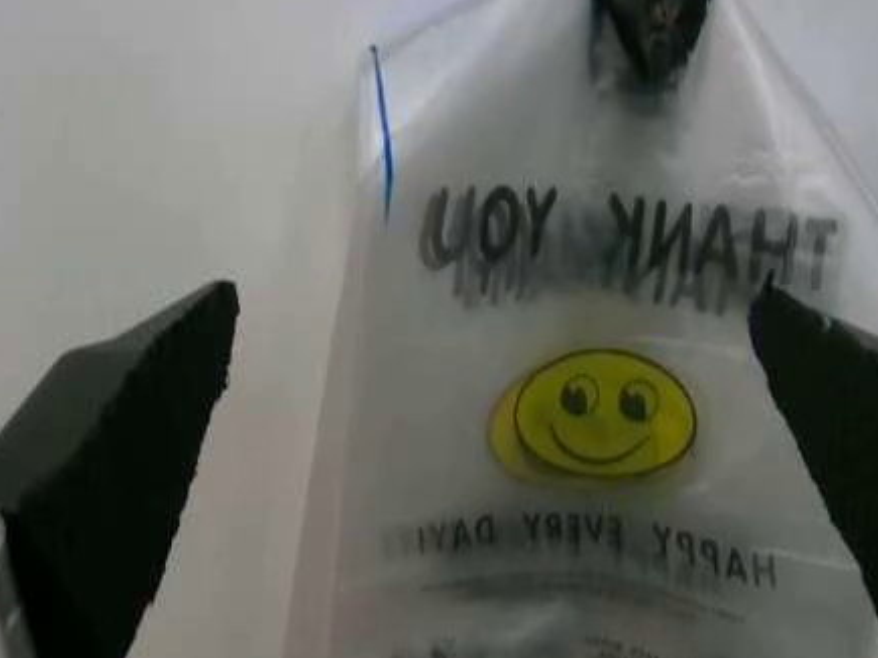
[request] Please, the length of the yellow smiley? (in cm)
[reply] Around 11.9 cm.
